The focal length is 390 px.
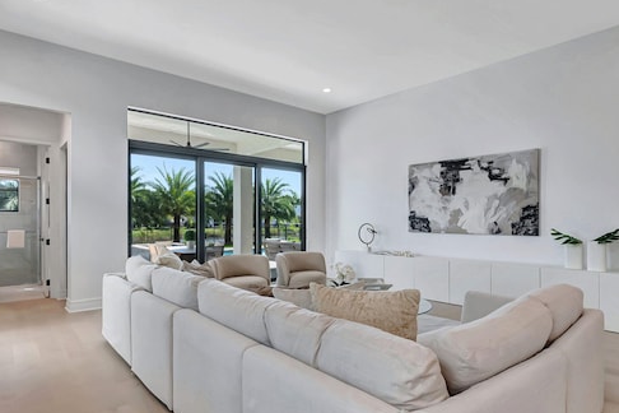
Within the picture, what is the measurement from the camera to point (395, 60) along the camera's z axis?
4.99 metres

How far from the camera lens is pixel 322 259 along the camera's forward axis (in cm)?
539

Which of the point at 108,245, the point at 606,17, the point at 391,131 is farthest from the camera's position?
the point at 391,131

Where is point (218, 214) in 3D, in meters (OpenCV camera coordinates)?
(-1.46, 0.14, 6.19)

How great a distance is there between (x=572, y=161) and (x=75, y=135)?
19.1 ft

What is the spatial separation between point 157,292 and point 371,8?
10.4 feet

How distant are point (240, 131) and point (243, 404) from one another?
17.5ft

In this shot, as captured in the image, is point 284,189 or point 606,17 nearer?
point 606,17

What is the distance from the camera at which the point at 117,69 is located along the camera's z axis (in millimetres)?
5025

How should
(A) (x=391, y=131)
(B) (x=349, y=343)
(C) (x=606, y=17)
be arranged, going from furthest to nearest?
(A) (x=391, y=131) → (C) (x=606, y=17) → (B) (x=349, y=343)

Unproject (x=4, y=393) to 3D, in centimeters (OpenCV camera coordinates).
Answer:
(-202, 124, 250)

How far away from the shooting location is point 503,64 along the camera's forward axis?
16.6 feet

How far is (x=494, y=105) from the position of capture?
16.9ft

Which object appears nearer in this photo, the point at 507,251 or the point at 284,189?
the point at 507,251

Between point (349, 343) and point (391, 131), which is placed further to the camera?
point (391, 131)

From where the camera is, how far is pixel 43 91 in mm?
4488

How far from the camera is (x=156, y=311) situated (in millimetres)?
2395

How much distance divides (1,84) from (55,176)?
67.9 inches

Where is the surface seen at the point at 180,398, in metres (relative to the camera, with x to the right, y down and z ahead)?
(-0.71, 1.06, 2.08)

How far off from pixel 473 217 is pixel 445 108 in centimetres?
162

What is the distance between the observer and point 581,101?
4444 mm

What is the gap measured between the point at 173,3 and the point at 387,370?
378 centimetres

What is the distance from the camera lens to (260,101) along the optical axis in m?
6.49
